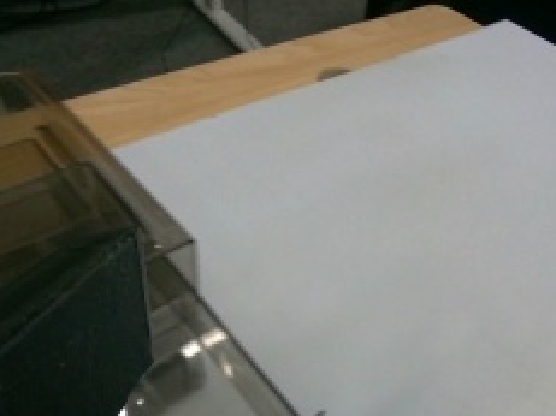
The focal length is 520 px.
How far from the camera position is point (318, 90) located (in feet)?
1.471

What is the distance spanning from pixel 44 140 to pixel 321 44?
1.135ft

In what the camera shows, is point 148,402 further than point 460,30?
No

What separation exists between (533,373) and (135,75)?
1388 millimetres

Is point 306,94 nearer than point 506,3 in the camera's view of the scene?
Yes

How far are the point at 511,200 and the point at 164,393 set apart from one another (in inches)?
10.56

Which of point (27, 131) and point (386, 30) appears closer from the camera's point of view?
point (27, 131)

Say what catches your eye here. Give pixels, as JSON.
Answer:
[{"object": "box", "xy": [27, 181]}]

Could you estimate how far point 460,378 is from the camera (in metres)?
0.261

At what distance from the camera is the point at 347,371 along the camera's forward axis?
262 mm

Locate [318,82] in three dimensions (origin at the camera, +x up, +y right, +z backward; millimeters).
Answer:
(108, 37, -456)

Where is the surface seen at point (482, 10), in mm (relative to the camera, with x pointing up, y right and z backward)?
(408, 423, -1038)

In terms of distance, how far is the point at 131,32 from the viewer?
165.2cm

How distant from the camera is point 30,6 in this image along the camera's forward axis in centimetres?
173.3

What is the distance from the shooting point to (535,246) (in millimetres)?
333

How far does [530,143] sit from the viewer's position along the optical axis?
0.417 metres

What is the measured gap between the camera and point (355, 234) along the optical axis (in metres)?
0.333

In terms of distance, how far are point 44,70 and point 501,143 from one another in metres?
1.339
